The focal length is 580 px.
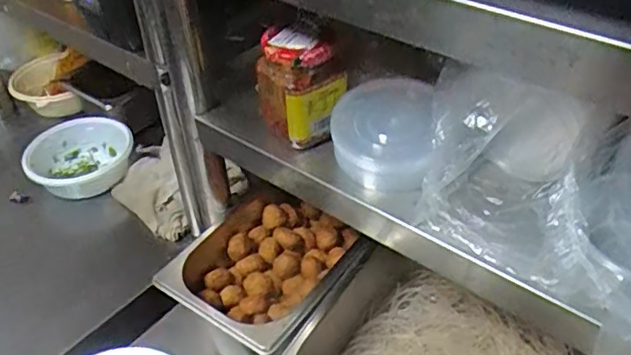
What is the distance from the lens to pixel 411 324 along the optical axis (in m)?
0.690

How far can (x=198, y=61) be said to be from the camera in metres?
0.575

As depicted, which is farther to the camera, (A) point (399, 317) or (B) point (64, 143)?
(B) point (64, 143)

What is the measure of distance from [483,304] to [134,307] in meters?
0.442

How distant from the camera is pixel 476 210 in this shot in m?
0.495

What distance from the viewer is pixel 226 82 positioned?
2.146ft

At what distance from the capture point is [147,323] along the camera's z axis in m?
0.767

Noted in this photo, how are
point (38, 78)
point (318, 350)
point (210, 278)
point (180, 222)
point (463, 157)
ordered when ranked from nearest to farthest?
point (463, 157) < point (318, 350) < point (210, 278) < point (180, 222) < point (38, 78)

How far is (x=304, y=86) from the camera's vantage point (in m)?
0.524

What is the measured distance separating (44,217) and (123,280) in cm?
14.2

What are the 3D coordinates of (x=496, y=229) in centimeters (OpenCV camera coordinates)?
(15.0, 4.3, 48.3)

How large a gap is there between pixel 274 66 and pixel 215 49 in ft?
0.341

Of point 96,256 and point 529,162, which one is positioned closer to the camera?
point 529,162

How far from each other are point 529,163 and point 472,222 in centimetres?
8.6

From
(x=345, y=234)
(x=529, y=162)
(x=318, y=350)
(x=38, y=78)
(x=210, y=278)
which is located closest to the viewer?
(x=529, y=162)

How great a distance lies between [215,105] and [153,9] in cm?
15.5

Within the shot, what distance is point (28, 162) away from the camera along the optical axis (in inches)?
39.12

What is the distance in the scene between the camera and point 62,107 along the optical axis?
98.7cm

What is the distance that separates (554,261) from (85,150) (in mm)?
795

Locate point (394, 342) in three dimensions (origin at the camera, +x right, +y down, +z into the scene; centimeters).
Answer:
(9.1, 19.1, 67.1)

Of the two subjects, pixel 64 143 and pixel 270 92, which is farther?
pixel 64 143

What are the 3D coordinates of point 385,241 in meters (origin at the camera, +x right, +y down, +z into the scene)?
(0.080, 0.072, 0.658)

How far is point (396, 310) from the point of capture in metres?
0.710
